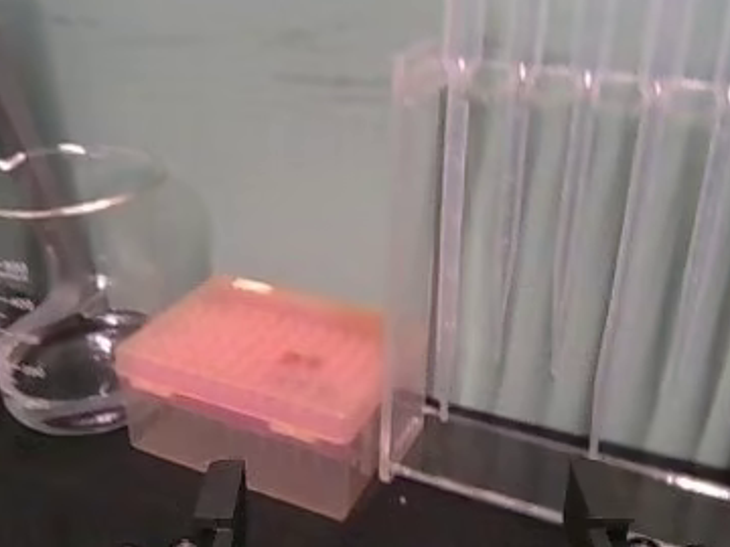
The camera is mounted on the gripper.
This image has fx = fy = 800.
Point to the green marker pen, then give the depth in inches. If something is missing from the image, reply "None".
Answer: None
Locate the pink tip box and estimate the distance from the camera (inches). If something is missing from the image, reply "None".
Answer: column 256, row 389, 13 inches
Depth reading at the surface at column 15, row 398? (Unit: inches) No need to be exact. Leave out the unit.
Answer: 15
